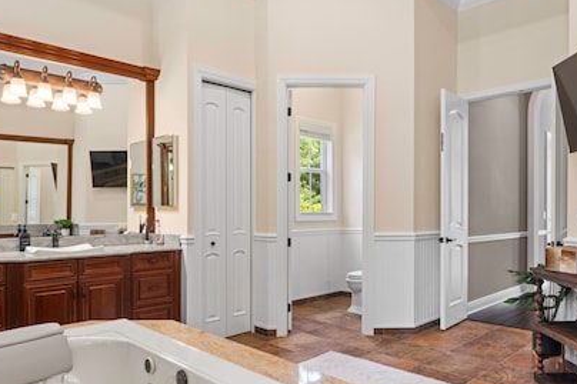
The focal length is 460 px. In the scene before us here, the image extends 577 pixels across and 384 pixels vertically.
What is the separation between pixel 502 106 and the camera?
17.1ft

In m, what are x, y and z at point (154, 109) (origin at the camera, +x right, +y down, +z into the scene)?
(-1.14, -0.71, 4.11)

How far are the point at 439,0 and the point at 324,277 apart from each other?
3344 mm

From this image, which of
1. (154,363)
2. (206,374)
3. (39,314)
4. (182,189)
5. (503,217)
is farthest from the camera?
(503,217)

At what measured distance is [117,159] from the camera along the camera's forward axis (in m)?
3.98

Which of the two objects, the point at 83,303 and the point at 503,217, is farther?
the point at 503,217

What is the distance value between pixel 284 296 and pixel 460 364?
1.57m

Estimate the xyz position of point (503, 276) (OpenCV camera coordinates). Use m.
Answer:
(2.60, 1.02, 5.27)

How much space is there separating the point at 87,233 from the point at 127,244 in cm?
31

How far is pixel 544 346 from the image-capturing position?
281 cm

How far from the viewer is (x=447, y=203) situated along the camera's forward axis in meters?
4.13

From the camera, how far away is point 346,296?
5719 mm

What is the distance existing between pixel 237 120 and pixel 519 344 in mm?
3041

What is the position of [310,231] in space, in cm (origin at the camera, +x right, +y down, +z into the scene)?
(28, 50, 562)

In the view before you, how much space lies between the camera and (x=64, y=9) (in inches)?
146

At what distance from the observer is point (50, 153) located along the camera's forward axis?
12.0ft

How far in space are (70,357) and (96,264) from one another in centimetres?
142

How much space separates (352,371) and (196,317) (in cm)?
137

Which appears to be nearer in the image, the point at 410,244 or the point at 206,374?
the point at 206,374

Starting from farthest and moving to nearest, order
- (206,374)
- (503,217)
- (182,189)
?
(503,217), (182,189), (206,374)

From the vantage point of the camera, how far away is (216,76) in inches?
154

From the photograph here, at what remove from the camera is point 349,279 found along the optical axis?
481cm

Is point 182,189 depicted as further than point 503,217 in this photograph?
No
